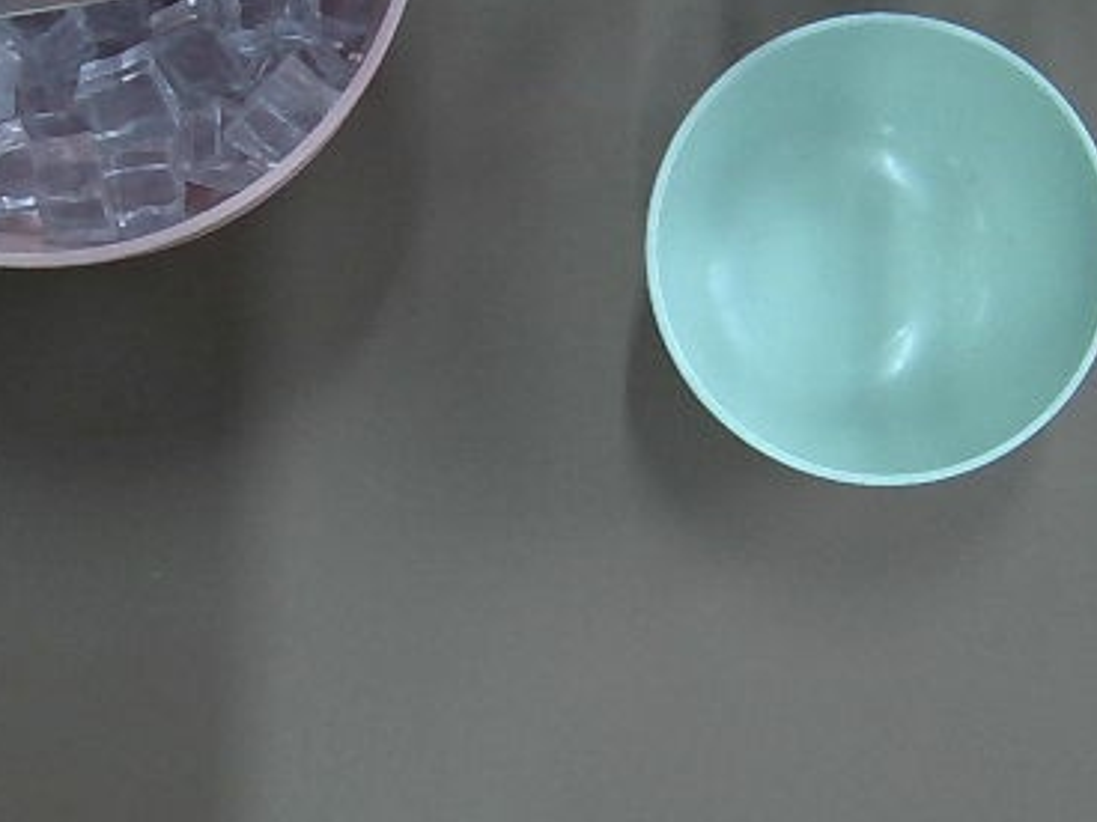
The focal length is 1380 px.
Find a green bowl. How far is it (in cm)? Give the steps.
Position in the image: (880, 251)
Endpoints: (716, 418), (1052, 83)
Apparent span = sqrt((1052 - 716)**2 + (418 - 83)**2) = 474 px
True span ~ 13.7 cm
Distance from the camera = focal length * true span / apparent span = 1380 * 13.7 / 474 = 39.9 cm
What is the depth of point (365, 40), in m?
0.37
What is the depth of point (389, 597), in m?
0.44
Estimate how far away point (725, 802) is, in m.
0.44
